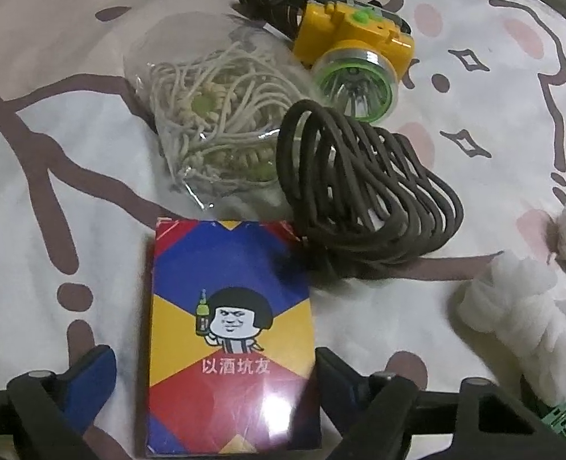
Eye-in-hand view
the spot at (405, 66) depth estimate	9.9 in.
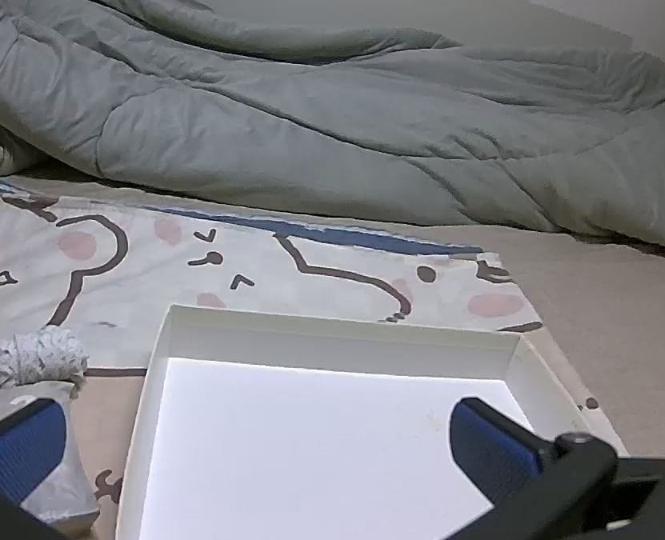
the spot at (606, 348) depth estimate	25.7 in.
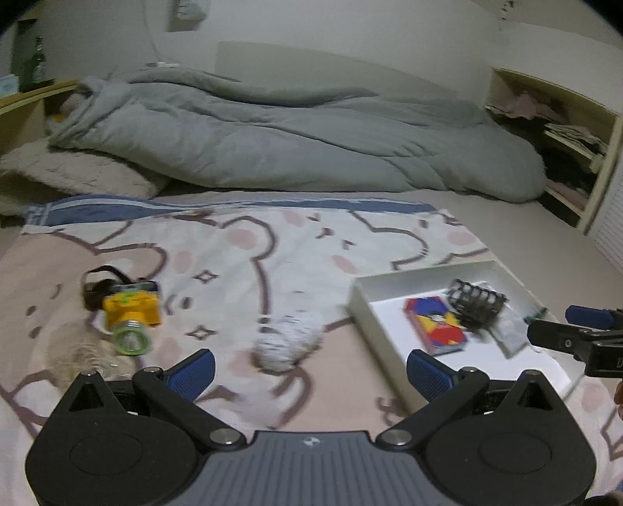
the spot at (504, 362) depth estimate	13.3 in.
